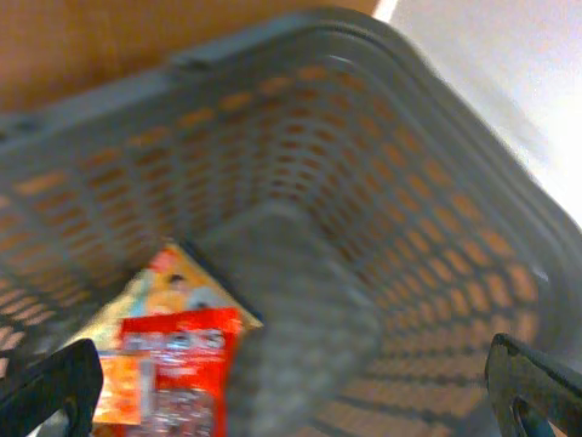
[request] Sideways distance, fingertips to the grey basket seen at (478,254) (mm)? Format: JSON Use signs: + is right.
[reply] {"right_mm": 144}
